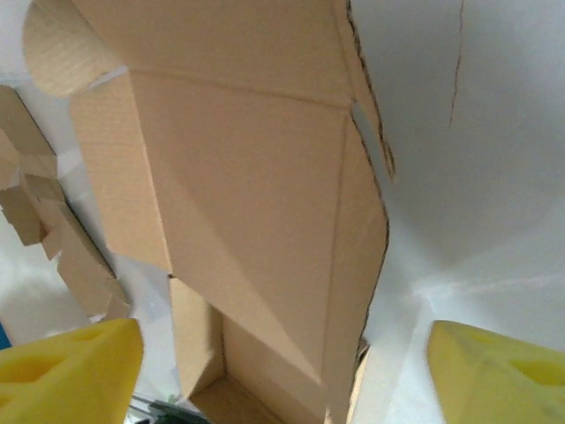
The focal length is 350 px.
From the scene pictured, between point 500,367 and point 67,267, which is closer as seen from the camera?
point 500,367

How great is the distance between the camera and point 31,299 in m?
0.724

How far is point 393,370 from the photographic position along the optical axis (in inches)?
8.60

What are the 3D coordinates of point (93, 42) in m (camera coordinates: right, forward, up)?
(-0.095, 0.174, 0.086)

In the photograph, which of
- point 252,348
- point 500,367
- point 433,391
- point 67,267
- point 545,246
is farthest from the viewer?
point 67,267

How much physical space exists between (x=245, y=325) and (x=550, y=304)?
0.525 feet

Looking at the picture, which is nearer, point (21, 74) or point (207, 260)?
point (207, 260)

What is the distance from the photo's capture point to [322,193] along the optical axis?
5.40 inches

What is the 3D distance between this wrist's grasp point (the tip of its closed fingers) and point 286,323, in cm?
9.8

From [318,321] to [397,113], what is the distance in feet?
0.349

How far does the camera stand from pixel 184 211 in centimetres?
21.5

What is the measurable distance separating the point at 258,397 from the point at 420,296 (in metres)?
0.230

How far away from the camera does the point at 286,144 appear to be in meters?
0.140

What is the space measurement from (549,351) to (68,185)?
1.977 feet

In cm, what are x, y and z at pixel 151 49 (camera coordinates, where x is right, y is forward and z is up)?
(-6.1, 16.3, 7.7)

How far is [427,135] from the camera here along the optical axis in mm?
159

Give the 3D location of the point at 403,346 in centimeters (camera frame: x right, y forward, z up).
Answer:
(7.4, 20.7, -8.1)

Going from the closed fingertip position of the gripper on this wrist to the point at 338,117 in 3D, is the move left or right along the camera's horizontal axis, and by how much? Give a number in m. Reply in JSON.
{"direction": "right", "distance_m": 0.019}

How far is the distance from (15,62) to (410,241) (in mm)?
620

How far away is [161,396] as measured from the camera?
571mm

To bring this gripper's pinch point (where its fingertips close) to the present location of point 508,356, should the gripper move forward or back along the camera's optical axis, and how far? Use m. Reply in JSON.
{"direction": "back", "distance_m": 0.023}

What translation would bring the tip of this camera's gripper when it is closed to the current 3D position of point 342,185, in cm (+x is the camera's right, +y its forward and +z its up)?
(2.2, 3.6, 4.4)

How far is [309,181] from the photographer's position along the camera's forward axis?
0.458ft

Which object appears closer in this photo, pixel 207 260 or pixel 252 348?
pixel 207 260

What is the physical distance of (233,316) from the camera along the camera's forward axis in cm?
22.8

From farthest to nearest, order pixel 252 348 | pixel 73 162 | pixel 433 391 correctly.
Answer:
pixel 73 162 > pixel 252 348 > pixel 433 391

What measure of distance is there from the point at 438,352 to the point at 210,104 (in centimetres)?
13.2
